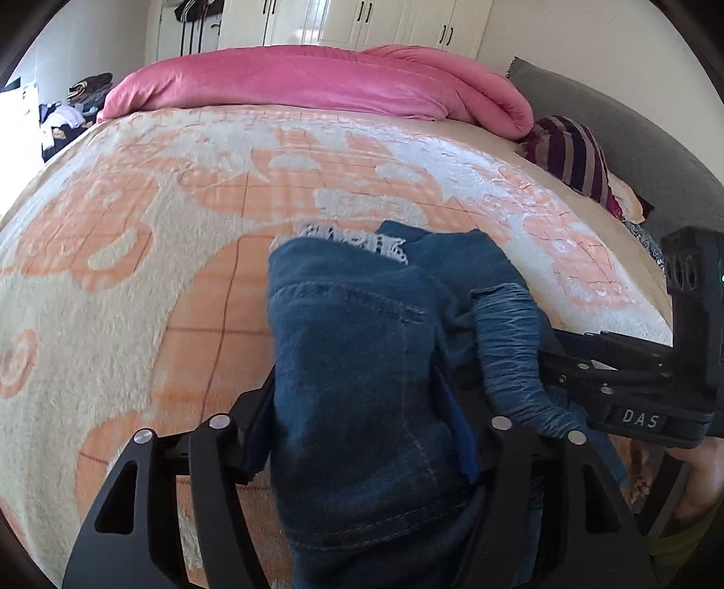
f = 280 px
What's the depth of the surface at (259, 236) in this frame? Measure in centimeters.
19.2 centimeters.
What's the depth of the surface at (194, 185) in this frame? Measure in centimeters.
22.2 centimeters.
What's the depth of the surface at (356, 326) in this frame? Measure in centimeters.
10.3 centimeters.
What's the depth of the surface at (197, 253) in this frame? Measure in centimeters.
16.8 centimeters.
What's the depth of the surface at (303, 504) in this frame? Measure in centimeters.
6.7 centimeters.
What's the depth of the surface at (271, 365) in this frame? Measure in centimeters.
13.2 centimeters.
